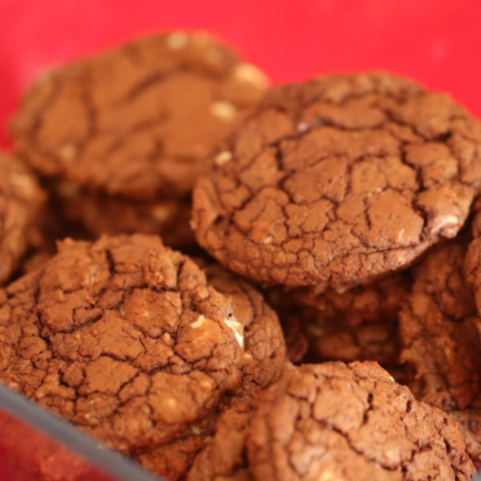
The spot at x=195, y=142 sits 20 centimeters from the camera.
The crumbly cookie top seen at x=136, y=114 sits 21 centimeters from the camera.
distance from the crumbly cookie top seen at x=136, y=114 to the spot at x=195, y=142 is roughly 2 centimeters
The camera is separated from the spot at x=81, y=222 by 22 centimeters.
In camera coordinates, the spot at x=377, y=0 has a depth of 24 centimeters.
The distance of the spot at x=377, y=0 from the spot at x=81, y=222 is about 10 centimeters.
